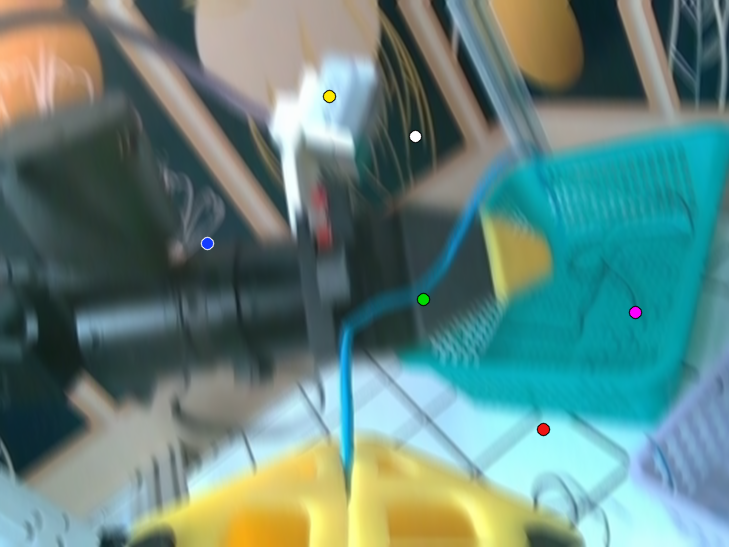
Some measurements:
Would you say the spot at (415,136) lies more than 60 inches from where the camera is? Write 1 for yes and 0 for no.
0
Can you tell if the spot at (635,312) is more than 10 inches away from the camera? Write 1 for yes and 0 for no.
1
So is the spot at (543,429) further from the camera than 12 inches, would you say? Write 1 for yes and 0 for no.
1
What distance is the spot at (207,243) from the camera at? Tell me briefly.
About 30.7 inches from the camera.
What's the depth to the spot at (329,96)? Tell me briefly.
Depth: 9.5 inches.
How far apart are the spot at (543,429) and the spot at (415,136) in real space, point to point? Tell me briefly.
Close to 18.9 inches.
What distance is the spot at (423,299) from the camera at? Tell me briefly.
About 8.7 inches from the camera.
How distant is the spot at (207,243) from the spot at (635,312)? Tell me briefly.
Roughly 21.1 inches.
